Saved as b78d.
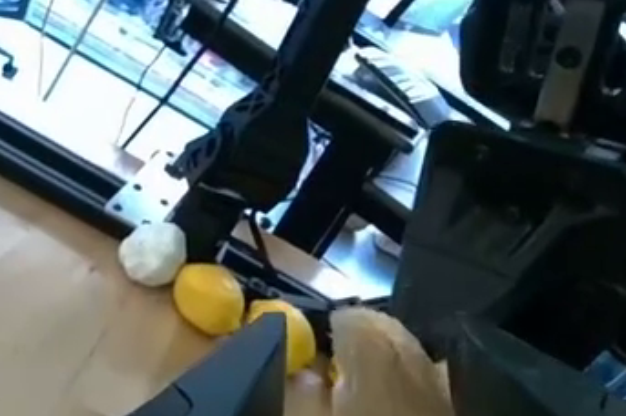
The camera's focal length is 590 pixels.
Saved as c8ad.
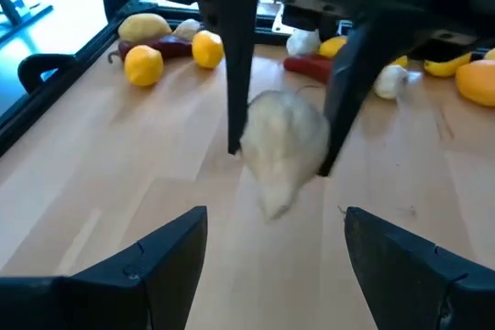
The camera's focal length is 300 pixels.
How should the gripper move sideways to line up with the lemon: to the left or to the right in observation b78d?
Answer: left
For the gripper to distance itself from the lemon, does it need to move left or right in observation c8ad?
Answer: right
